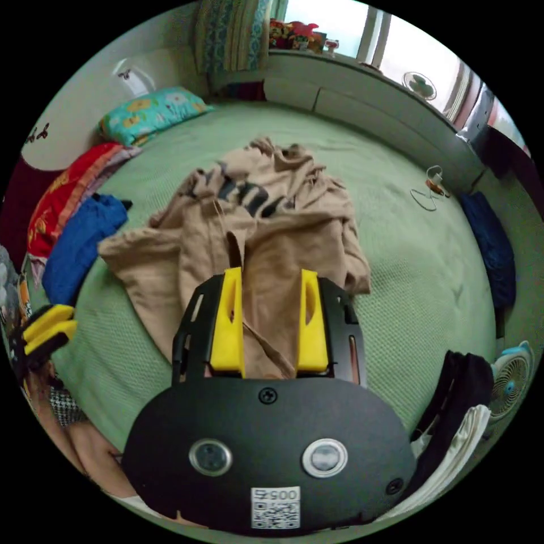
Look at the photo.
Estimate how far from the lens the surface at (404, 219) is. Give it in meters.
0.272 meters
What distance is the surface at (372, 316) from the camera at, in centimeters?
17.4 centimeters
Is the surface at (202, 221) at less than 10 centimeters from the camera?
no
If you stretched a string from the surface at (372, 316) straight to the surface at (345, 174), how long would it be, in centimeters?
33.2 centimeters
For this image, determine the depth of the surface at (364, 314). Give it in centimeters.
17.4 centimeters
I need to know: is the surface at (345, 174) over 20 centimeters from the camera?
yes
